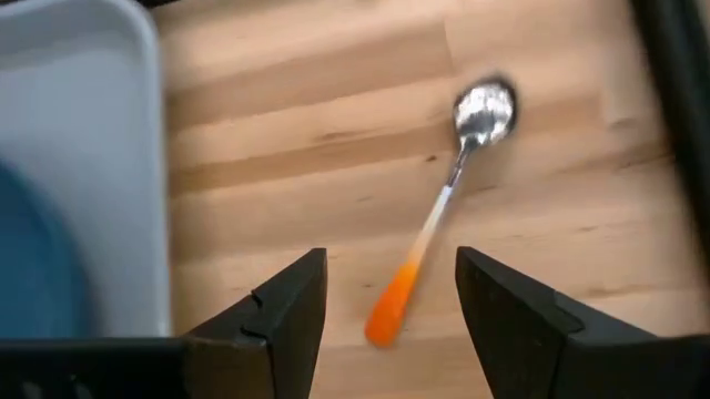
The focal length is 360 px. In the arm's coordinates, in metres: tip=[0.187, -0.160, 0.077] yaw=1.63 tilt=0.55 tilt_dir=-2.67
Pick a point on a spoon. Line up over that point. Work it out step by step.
Spoon: at (414, 258)
Spot straight below the gripper: (422, 255)
Gap right in the image ≈ -0.005 m
Gap up in the image ≈ -0.002 m
Image right, in the arm's axes = (cos(yaw), sin(yaw)) = (cos(1.63), sin(1.63)) = (-0.059, 0.998)
Image up, in the arm's axes = (-sin(yaw), cos(yaw)) = (-0.998, -0.059)
Move = gap right × image right + gap up × image up = -0.005 × (-0.059, 0.998) + (-0.002) × (-0.998, -0.059) = (0.002, -0.005) m
Goal = tip + move = (0.187, -0.160) + (0.002, -0.005) = (0.189, -0.165) m
Length of the move = √(0.002² + (-0.005)²) = 0.005 m
Lined up already (within 0.02 m)? 0.005 < 0.02, so yes
